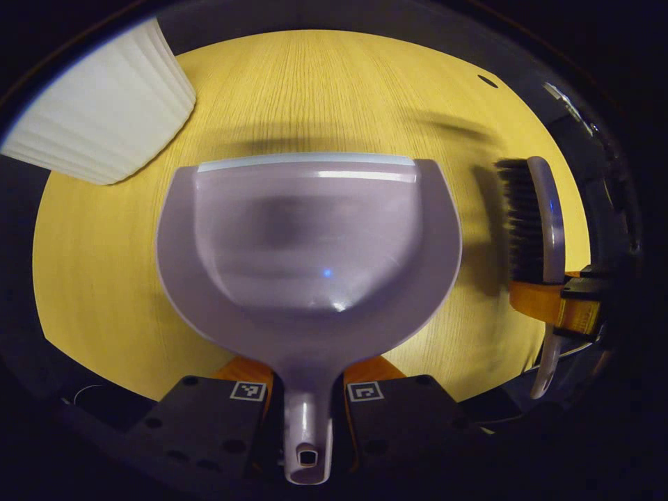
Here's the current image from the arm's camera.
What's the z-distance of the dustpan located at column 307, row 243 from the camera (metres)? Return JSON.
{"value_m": 0.152}
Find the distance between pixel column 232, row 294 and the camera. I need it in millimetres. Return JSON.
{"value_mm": 142}
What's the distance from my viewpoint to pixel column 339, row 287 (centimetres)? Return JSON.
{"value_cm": 15.0}
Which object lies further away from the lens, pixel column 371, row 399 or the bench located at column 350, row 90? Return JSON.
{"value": "bench located at column 350, row 90"}
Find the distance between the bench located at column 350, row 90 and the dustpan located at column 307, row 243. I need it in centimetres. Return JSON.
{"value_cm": 20.3}
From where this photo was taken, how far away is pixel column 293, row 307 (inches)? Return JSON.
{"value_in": 5.7}
